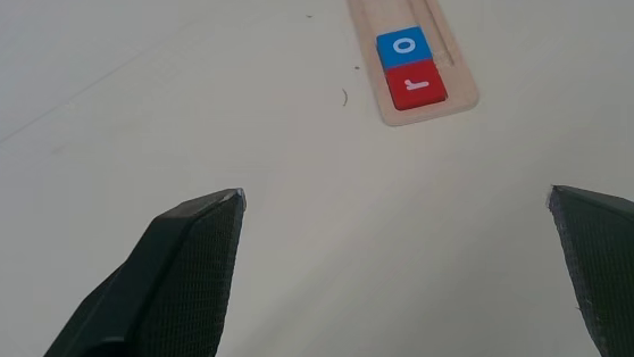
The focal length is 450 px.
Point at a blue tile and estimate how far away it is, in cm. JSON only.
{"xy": [403, 46], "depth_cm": 29.5}
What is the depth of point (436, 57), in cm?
28.9
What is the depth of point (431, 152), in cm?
25.2
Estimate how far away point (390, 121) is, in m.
0.268
